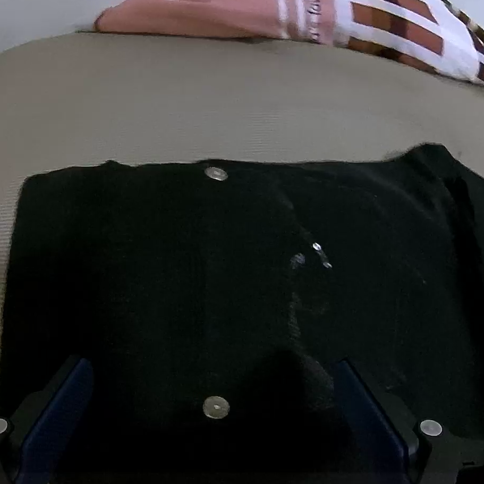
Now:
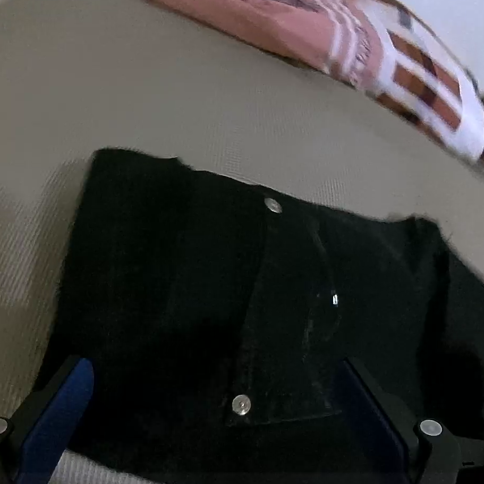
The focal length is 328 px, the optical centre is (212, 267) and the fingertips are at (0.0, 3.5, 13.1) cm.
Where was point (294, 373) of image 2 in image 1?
[283, 358]
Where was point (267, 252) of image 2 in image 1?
[216, 226]
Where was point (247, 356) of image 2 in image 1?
[216, 349]
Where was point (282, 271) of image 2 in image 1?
[241, 243]
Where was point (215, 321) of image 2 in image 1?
[173, 313]
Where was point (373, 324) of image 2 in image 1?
[385, 279]
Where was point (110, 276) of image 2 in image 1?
[52, 286]
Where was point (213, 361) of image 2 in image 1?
[173, 360]
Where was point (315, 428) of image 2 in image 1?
[322, 420]
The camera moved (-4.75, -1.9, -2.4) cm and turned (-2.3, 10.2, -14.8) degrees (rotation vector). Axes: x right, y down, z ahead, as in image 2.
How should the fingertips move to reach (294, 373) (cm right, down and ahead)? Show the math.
In image 1: (283, 358)
Lens distortion: small
With the camera's turn undone = (283, 358) rotated by (2.3, -10.2, 14.8) degrees = (201, 350)
Disparity in x = 201 - 294 = -93 px
Pixels from centre = 201 - 212 = -11 px
Depth = (focal length · move right - pixels from centre · move ahead) / disparity = (328 · (-4.75) - (-11) · (-2.4)) / (-93) = (-1558 - 26.4) / (-93) = -1584.4 / (-93) = 17.0 cm
Right of the camera ≈ 4.6 cm
Down from the camera ≈ 5.9 cm
Offset = (right, down, depth) - fingertips = (4.6, 5.9, 17.0) - (0.0, 3.5, 13.1) = (4.6, 2.4, 3.9) cm
Would closing now pinch that exact spot? no
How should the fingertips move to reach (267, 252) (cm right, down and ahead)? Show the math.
In image 1: (216, 226)
Lens distortion: small
With the camera's turn undone = (216, 226) rotated by (2.3, -10.2, 14.8) degrees = (170, 207)
Disparity in x = 170 - 267 = -97 px
Pixels from centre = 170 - 212 = -42 px
Depth = (focal length · move right - pixels from centre · move ahead) / disparity = (328 · (-4.75) - (-42) · (-2.4)) / (-97) = (-1558 - 100.8) / (-97) = -1658.8 / (-97) = 17.1 cm
Right of the camera = (x - centre x) · depth / focal length = (267 - 212) · 17.1 / 328 = 2.9 cm
Down from the camera = (y - centre y) · depth / focal length = (252 - 267) · 17.1 / 328 = -0.8 cm
Offset = (right, down, depth) - fingertips = (2.9, -0.8, 17.1) - (0.0, 3.5, 13.1) = (2.9, -4.3, 4.0) cm
Would closing now pinch that exact spot? no
